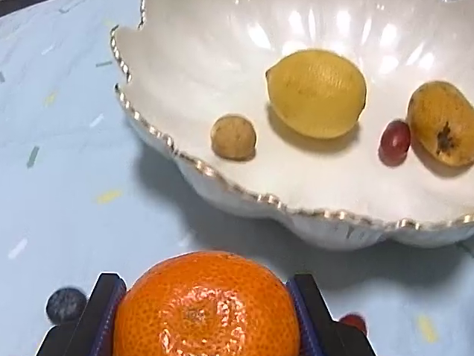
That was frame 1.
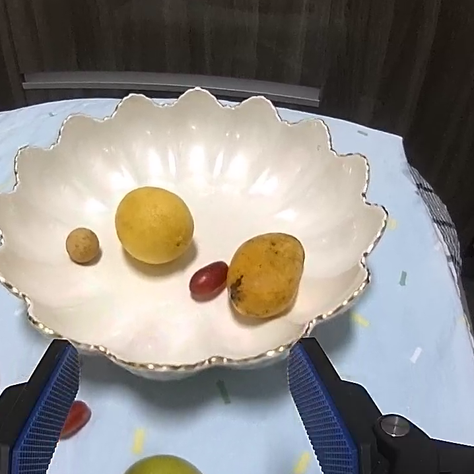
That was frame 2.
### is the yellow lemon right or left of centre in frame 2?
left

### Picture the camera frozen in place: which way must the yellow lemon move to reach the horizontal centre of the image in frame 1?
left

